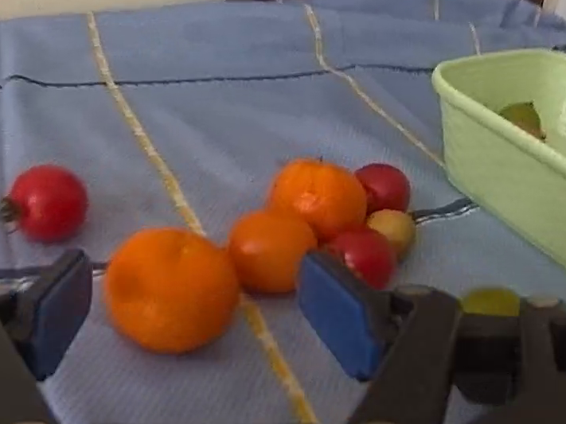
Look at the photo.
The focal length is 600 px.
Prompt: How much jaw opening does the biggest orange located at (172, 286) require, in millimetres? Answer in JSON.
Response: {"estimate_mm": 42}

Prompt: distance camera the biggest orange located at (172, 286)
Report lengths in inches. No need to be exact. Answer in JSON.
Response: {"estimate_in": 7}

